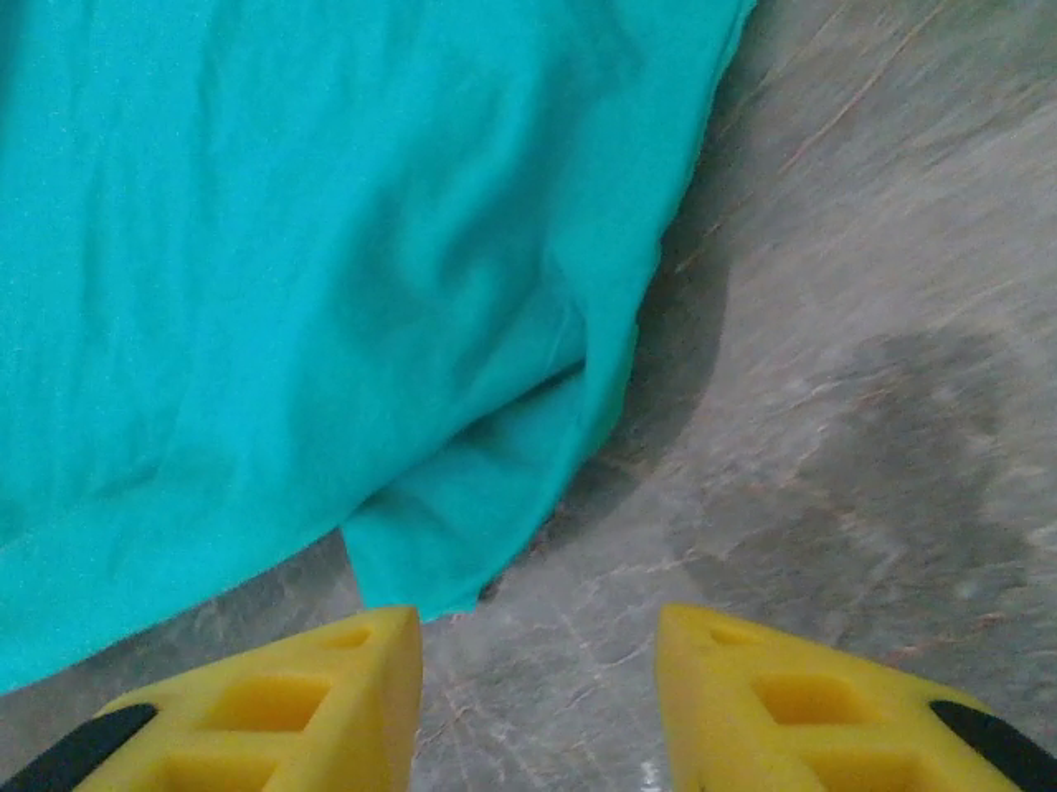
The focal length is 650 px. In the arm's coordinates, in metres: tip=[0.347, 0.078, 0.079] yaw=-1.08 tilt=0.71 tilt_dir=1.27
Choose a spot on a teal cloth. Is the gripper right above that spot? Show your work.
Teal cloth: at (354, 157)
Where the gripper would land: (675, 552)
Error right in the picture ~ -0.088 m
Error up in the picture ~ 0.103 m
Picture right, in the arm's axes = (cos(yaw), sin(yaw)) = (cos(-1.08), sin(-1.08)) = (0.471, -0.882)
Picture up, in the arm's axes = (-sin(yaw), cos(yaw)) = (0.882, 0.471)
Move = error right * picture right + error up * picture up = -0.088 * (0.471, -0.882) + 0.103 * (0.882, 0.471) = (0.049, 0.126) m
Goal = tip + move = (0.347, 0.078) + (0.049, 0.126) = (0.396, 0.204) m
Distance to move = sqrt(0.049**2 + 0.126**2) = 0.135 m
Lined up (within 0.02 m)? 0.135 >= 0.02, so no
